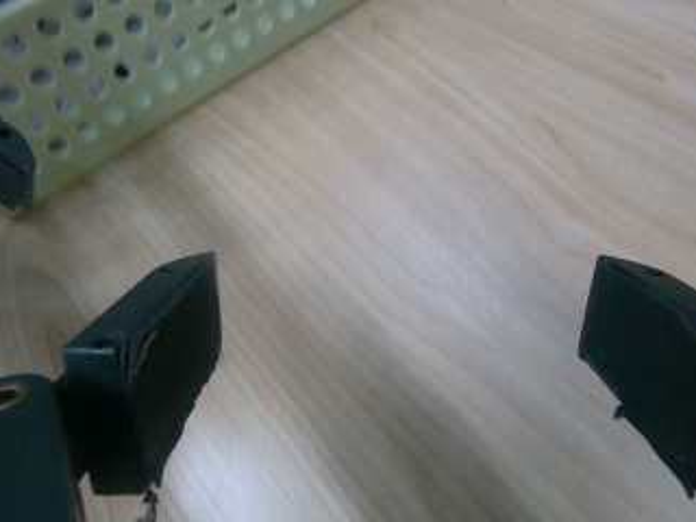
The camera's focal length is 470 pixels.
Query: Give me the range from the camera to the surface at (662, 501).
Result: Close to 13.8 cm.
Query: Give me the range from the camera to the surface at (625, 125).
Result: Close to 20.8 cm.
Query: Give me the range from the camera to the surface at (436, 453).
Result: Close to 15.4 cm.
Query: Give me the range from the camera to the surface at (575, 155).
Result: Close to 20.4 cm.
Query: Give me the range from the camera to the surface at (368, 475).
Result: Close to 15.4 cm.
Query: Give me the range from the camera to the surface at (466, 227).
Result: Close to 19.5 cm.
